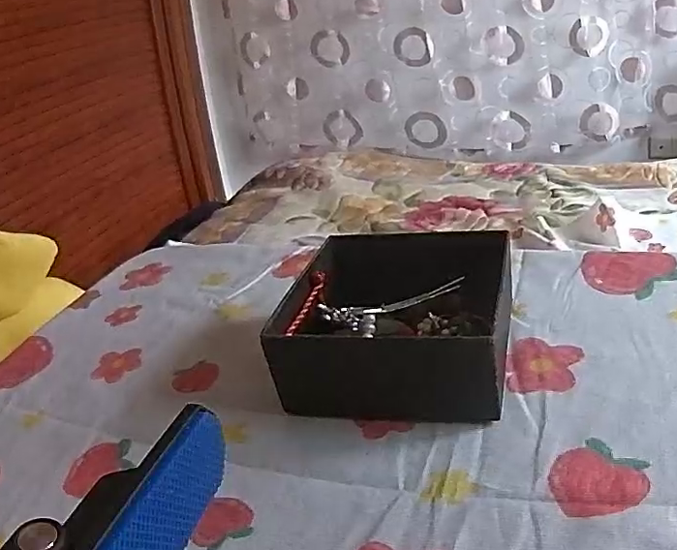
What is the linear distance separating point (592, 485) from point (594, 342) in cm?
12.2

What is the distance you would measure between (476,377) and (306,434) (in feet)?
0.340

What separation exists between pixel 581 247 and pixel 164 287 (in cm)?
74.7

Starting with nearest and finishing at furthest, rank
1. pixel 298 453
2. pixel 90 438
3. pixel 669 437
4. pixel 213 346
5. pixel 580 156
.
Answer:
pixel 669 437 < pixel 298 453 < pixel 90 438 < pixel 213 346 < pixel 580 156

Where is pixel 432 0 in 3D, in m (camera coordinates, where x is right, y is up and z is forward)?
(0.305, 0.981, 1.958)

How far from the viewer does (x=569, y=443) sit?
11.00 inches

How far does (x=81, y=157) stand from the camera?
44.51 inches

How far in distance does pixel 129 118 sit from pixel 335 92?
1.145 meters

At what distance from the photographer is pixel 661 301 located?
36.9 centimetres

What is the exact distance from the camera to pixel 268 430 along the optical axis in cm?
33.8

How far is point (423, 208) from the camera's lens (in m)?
1.303

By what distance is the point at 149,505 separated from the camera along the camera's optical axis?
0.088m

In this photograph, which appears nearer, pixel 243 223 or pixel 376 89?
pixel 243 223

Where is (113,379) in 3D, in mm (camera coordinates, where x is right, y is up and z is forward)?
(-168, -76, 415)

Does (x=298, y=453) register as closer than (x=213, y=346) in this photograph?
Yes

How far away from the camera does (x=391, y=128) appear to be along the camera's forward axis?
88.30 inches

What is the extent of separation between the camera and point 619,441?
27.1cm

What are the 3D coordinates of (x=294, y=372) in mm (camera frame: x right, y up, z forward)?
(-25, -53, 328)

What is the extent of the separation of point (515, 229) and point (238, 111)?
1.614m

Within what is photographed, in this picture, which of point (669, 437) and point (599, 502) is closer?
point (599, 502)

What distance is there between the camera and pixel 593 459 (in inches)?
10.44

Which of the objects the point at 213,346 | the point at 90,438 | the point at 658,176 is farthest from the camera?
the point at 658,176
